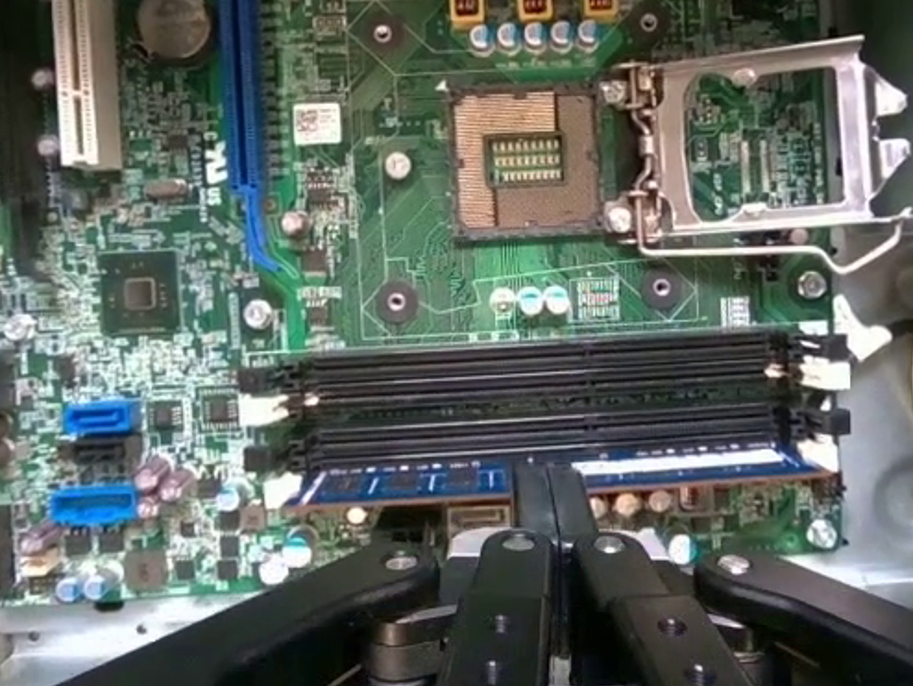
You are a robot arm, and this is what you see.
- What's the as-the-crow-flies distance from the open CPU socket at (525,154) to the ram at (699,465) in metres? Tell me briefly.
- It comes to 0.095 m.
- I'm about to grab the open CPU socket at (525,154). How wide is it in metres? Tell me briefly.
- I'd estimate 0.040 m.
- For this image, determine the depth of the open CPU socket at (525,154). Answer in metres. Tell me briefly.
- 0.204 m or so.
